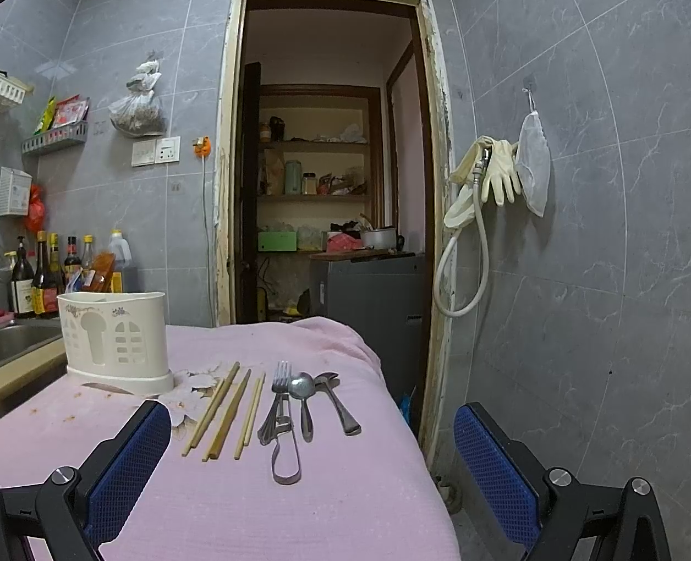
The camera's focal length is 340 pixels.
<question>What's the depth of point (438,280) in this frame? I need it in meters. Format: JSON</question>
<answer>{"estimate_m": 0.963}</answer>
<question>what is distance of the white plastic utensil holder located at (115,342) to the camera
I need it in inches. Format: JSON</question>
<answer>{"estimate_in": 14.0}</answer>
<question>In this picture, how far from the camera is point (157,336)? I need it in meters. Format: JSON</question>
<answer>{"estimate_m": 0.381}</answer>
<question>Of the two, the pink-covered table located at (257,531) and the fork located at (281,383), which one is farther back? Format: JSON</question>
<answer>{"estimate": "fork"}</answer>
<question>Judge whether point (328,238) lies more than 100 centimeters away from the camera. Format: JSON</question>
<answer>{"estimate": true}</answer>
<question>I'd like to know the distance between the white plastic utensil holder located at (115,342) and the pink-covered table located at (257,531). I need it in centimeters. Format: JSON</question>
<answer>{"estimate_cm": 31.1}</answer>
